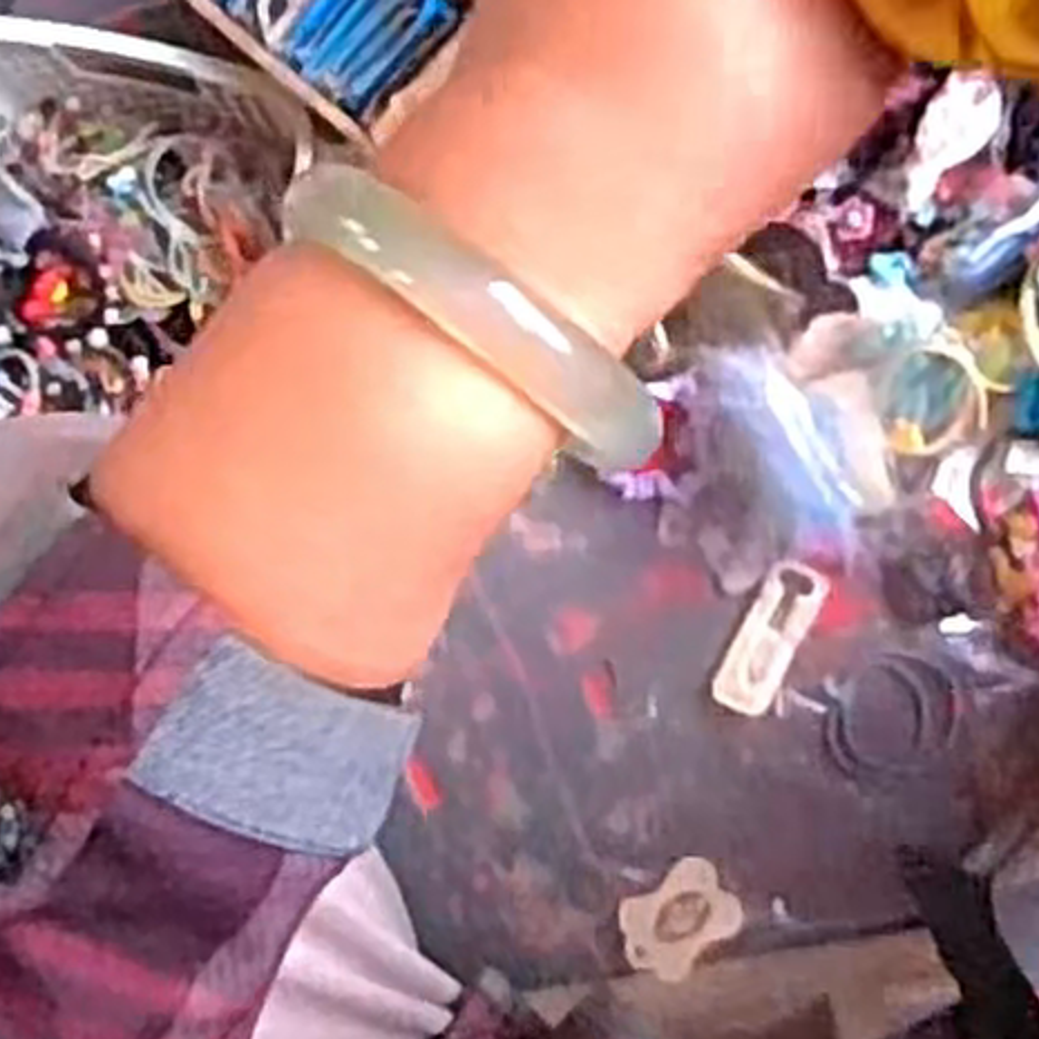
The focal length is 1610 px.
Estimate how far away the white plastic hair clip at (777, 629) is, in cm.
76.9
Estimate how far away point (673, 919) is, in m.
0.77
